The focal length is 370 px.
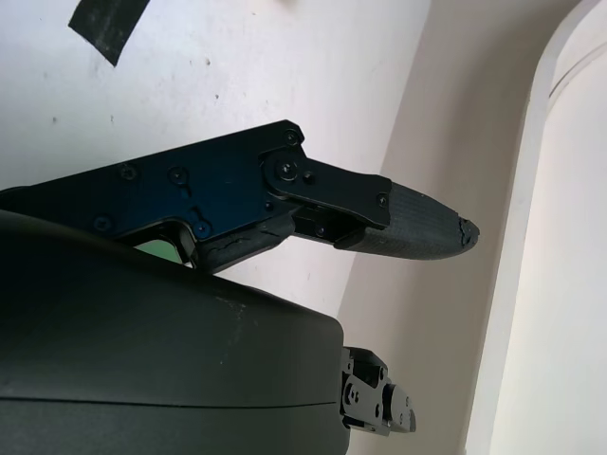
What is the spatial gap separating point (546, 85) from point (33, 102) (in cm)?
86.5

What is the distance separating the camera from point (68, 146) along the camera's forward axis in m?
0.194

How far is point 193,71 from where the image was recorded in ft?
0.854

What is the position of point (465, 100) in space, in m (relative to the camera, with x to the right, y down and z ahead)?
(0.343, -0.287, 0.829)

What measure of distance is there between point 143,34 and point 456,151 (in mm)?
715

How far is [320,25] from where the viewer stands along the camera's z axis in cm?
41.4

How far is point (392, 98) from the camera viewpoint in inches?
29.25

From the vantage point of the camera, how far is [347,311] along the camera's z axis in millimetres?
713

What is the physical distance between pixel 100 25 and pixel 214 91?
9.7 cm

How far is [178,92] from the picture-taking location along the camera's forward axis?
253 mm

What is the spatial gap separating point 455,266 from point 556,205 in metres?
0.317

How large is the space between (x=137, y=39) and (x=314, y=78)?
0.797 feet

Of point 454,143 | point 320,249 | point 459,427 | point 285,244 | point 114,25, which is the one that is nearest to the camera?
point 114,25

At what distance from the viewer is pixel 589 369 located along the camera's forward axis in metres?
0.721

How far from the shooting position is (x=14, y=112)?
6.65 inches

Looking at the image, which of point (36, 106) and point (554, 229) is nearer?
point (36, 106)

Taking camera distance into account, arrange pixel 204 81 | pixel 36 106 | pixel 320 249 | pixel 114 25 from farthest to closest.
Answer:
pixel 320 249 > pixel 204 81 > pixel 114 25 > pixel 36 106

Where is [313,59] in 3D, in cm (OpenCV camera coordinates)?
(0.2, -18.9, 41.5)

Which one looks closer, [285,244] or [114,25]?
[114,25]

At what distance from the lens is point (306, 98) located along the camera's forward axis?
16.51 inches

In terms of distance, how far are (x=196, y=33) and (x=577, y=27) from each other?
86.0cm

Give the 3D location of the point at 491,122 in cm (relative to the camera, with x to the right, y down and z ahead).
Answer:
(39.9, -23.4, 82.1)

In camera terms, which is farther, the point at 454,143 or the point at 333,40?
the point at 454,143
